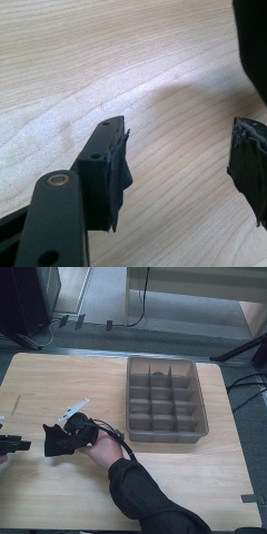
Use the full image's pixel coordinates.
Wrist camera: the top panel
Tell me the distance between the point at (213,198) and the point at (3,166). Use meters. 0.115 metres.
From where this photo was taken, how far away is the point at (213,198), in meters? 0.149 metres.
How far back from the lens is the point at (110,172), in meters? 0.079 metres.
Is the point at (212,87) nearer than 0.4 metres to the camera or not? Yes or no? Yes.
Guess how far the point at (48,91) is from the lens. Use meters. 0.140 metres.
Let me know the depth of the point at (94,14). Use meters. 0.160 metres.
